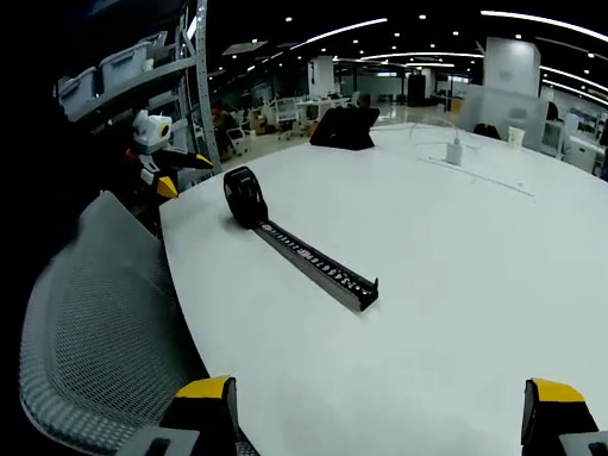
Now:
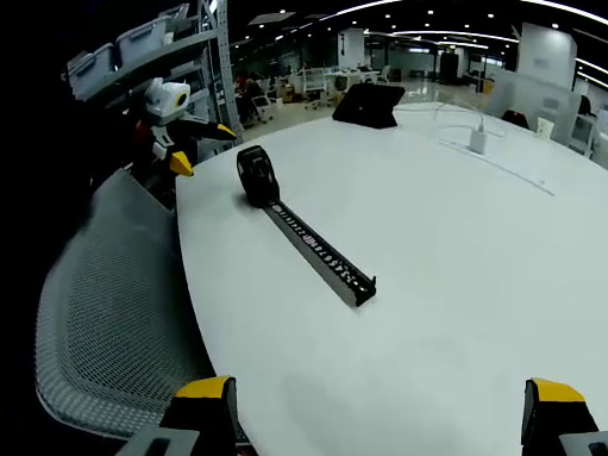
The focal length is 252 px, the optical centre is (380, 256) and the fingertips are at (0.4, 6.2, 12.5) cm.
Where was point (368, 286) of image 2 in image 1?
[370, 290]
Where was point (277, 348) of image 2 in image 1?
[279, 357]
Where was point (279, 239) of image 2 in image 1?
[271, 256]
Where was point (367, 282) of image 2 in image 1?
[369, 286]
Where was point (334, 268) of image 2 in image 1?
[334, 276]
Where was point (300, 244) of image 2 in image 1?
[294, 258]
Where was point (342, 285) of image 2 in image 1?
[343, 291]
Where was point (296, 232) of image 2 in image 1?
[290, 247]
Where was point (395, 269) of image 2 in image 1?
[393, 274]
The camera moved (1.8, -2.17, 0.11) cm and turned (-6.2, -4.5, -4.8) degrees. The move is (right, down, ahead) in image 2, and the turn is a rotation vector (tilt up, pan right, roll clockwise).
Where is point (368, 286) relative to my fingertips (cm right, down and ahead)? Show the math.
In image 1: (370, 290)
Lens distortion: small
Without the rotation = (370, 290) rotated by (6.2, 4.5, 4.8) degrees = (388, 262)
Disparity in y = 262 − 286 = -24 px
Pixels from centre = 262 − 256 = 6 px
Depth = (focal length × move down − pixels from centre × move ahead) / disparity = (252 × (-2.17) − 6 × 0.11) / (-24) = (-546.84 − 0.66) / (-24) = -547.5 / (-24) = 22.8 cm
Right of the camera = (x − centre x) × depth / focal length = (368 − 380) × 22.8 / 252 = -1.1 cm
Down from the camera = (y − centre y) × depth / focal length = (286 − 256) × 22.8 / 252 = 2.7 cm
Offset = (right, down, depth) − fingertips = (-1.1, 2.7, 22.8) − (0.4, 6.2, 12.5) = (-1.5, -3.5, 10.3) cm
Would closing now pinch that exact spot? no
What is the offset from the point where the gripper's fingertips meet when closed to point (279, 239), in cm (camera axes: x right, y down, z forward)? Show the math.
In image 1: (271, 256)
Lens distortion: small
Without the rotation = (271, 256) rotated by (6.2, 4.5, 4.8) degrees = (295, 221)
Disparity in y = 221 − 239 = -18 px
Pixels from centre = 221 − 256 = -35 px
Depth = (focal length × move down − pixels from centre × move ahead) / disparity = (252 × (-2.17) − (-35) × 0.11) / (-18) = (-546.84 − (-3.85)) / (-18) = -542.99 / (-18) = 30.2 cm
Right of the camera ≈ -12.9 cm
Down from the camera ≈ -2.2 cm
Offset = (right, down, depth) − fingertips = (-12.9, -2.2, 30.2) − (0.4, 6.2, 12.5) = (-13.3, -8.4, 17.7) cm
Would closing now pinch that exact spot? no
